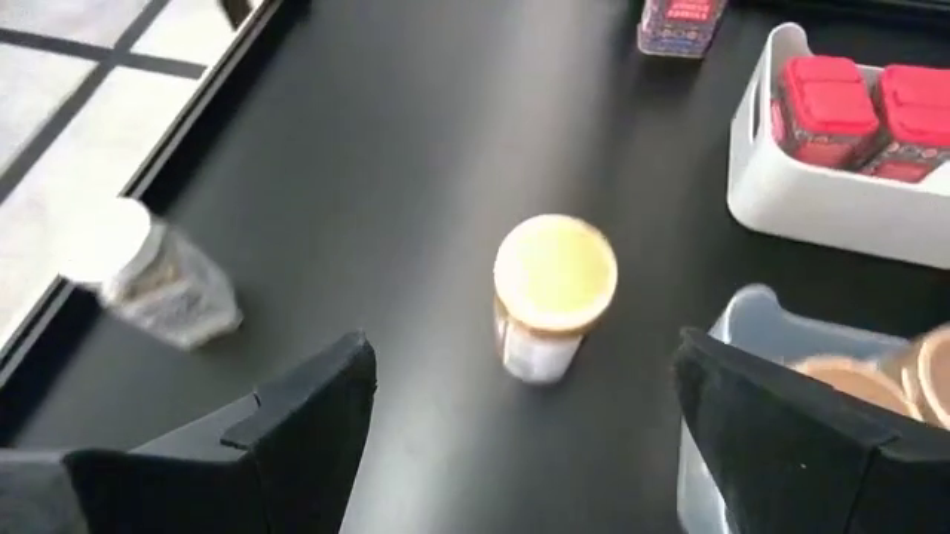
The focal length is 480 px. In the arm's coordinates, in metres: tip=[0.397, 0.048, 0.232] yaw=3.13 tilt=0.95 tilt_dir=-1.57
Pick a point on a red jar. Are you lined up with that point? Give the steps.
Red jar: at (833, 123)
Spot straight below the gripper: (507, 504)
Gap right in the picture ~ 0.215 m
Gap up in the picture ~ 0.203 m
Picture right, in the arm's axes = (cos(yaw), sin(yaw)) = (cos(3.13), sin(3.13)) = (-1.000, 0.012)
Picture up, in the arm's axes = (-sin(yaw), cos(yaw)) = (-0.012, -1.000)
Move = gap right * picture right + gap up * picture up = 0.215 * (-1.000, 0.012) + 0.203 * (-0.012, -1.000) = (-0.217, -0.200) m
Target = tip + move = (0.397, 0.048) + (-0.217, -0.200) = (0.180, -0.152) m
Distance to move = sqrt((-0.217)**2 + (-0.200)**2) = 0.295 m
Lined up (within 0.02 m)? 0.295 >= 0.02, so no
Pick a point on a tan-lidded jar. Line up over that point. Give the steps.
Tan-lidded jar: at (555, 260)
Spot straight below the gripper: (507, 504)
Gap right in the picture ~ 0.024 m
Gap up in the picture ~ 0.087 m
Picture right, in the arm's axes = (cos(yaw), sin(yaw)) = (cos(3.13), sin(3.13)) = (-1.000, 0.012)
Picture up, in the arm's axes = (-sin(yaw), cos(yaw)) = (-0.012, -1.000)
Move = gap right * picture right + gap up * picture up = 0.024 * (-1.000, 0.012) + 0.087 * (-0.012, -1.000) = (-0.025, -0.087) m
Target = tip + move = (0.397, 0.048) + (-0.025, -0.087) = (0.372, -0.039) m
Distance to move = sqrt((-0.025)**2 + (-0.087)**2) = 0.091 m
Lined up before moving (within 0.02 m)? 0.091 >= 0.02, so no
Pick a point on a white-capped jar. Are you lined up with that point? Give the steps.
White-capped jar: at (159, 284)
Spot straight below the gripper: (507, 504)
Gap right in the picture ~ -0.192 m
Gap up in the picture ~ 0.100 m
Picture right, in the arm's axes = (cos(yaw), sin(yaw)) = (cos(3.13), sin(3.13)) = (-1.000, 0.012)
Picture up, in the arm's axes = (-sin(yaw), cos(yaw)) = (-0.012, -1.000)
Move = gap right * picture right + gap up * picture up = -0.192 * (-1.000, 0.012) + 0.100 * (-0.012, -1.000) = (0.191, -0.102) m
Target = tip + move = (0.397, 0.048) + (0.191, -0.102) = (0.588, -0.054) m
Distance to move = sqrt(0.191**2 + (-0.102)**2) = 0.217 m
Lined up (within 0.02 m)? 0.217 >= 0.02, so no
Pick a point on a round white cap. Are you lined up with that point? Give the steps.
Round white cap: at (107, 230)
Spot straight below the gripper: (507, 504)
Gap right in the picture ~ -0.209 m
Gap up in the picture ~ 0.116 m
Picture right, in the arm's axes = (cos(yaw), sin(yaw)) = (cos(3.13), sin(3.13)) = (-1.000, 0.012)
Picture up, in the arm's axes = (-sin(yaw), cos(yaw)) = (-0.012, -1.000)
Move = gap right * picture right + gap up * picture up = -0.209 * (-1.000, 0.012) + 0.116 * (-0.012, -1.000) = (0.208, -0.119) m
Target = tip + move = (0.397, 0.048) + (0.208, -0.119) = (0.605, -0.071) m
Distance to move = sqrt(0.208**2 + (-0.119)**2) = 0.240 m
Lined up (within 0.02 m)? 0.240 >= 0.02, so no
